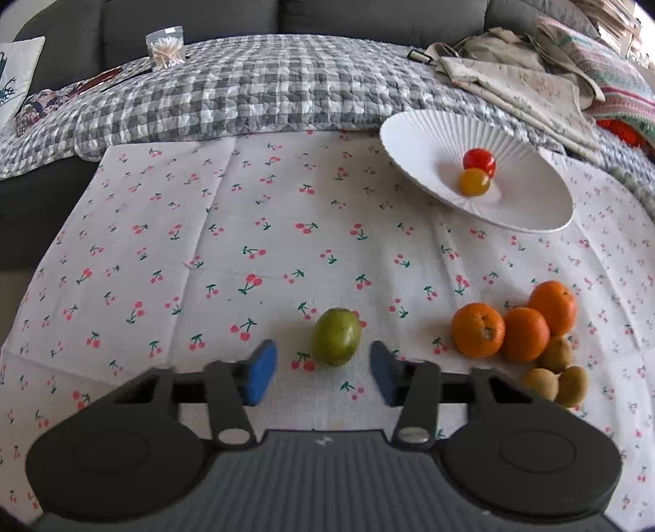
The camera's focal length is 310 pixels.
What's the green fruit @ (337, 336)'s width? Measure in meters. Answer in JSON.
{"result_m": 0.026}
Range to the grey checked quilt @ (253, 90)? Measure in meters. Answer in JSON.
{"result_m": 0.315}
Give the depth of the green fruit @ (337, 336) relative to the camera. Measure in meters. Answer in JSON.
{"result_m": 0.162}
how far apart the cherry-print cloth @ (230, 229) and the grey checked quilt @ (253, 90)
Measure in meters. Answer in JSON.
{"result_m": 0.203}
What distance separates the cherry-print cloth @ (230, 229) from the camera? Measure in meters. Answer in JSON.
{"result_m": 0.238}
